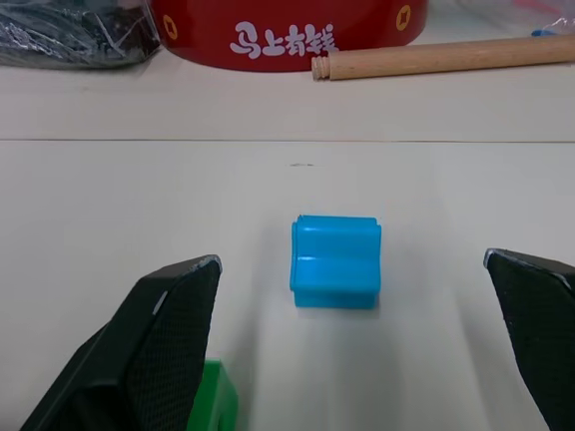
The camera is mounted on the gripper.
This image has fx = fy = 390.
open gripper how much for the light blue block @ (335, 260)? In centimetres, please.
2.9 centimetres
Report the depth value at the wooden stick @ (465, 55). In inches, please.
9.4 inches
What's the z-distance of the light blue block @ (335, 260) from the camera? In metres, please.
0.125 metres
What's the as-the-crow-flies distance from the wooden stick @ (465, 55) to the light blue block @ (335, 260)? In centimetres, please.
18.5 centimetres
